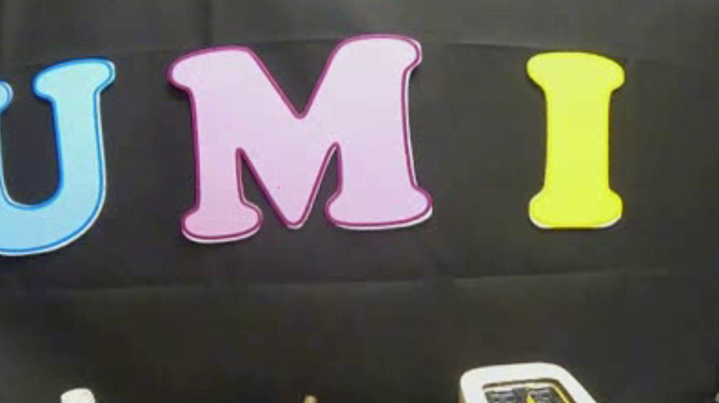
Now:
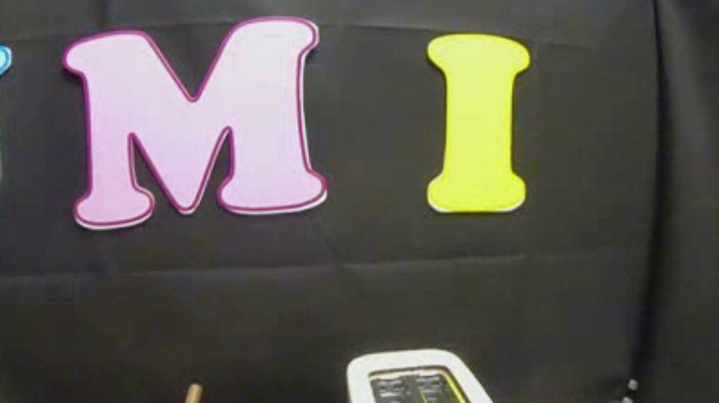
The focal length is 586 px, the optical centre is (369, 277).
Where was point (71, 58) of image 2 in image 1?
[177, 74]
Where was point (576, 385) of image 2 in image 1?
[668, 398]
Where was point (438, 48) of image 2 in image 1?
[536, 65]
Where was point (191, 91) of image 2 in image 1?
[298, 107]
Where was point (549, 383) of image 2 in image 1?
[643, 396]
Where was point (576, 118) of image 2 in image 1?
[669, 135]
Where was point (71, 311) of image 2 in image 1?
[178, 322]
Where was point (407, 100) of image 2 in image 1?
[508, 117]
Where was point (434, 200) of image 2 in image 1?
[536, 216]
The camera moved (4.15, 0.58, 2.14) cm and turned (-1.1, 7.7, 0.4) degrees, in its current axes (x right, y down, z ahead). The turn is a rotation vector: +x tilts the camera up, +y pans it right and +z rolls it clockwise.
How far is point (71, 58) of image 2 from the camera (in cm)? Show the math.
Match in image 1: (177, 74)
Lens distortion: too large to triangulate
Estimated depth ≈ 73.8 cm
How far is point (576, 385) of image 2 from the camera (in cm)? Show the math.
Match in image 1: (668, 398)
Lens distortion: too large to triangulate
Estimated depth ≈ 100.7 cm
